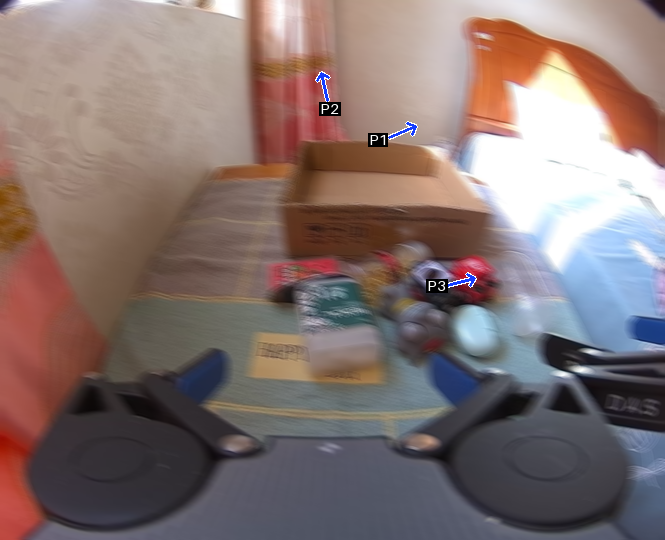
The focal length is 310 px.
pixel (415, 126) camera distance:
56.2 inches.
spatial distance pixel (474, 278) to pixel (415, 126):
55.2 inches.
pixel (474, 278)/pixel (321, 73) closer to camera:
Pixel (474, 278).
